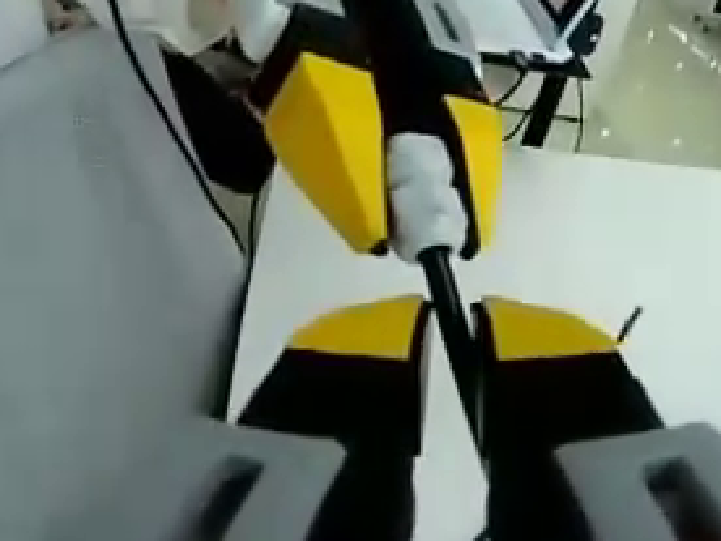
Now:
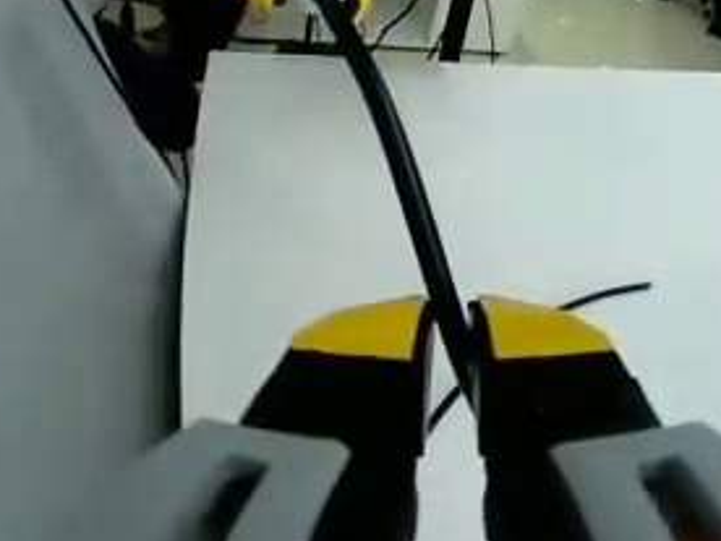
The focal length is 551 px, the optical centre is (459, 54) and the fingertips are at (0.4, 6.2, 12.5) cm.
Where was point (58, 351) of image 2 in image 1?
[103, 424]
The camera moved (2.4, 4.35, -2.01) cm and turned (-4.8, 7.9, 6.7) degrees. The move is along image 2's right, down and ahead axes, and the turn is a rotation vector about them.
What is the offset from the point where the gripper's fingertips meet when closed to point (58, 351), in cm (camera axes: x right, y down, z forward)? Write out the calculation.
Match in image 1: (103, 424)
Lens distortion: too large to triangulate
Estimated depth ≈ 20.6 cm
Right of the camera ≈ -21.7 cm
Down from the camera ≈ 16.1 cm
Offset = (right, down, depth) - fingertips = (-21.7, 16.1, 20.6) - (0.4, 6.2, 12.5) = (-22.1, 9.9, 8.1) cm
Between the fingers? no
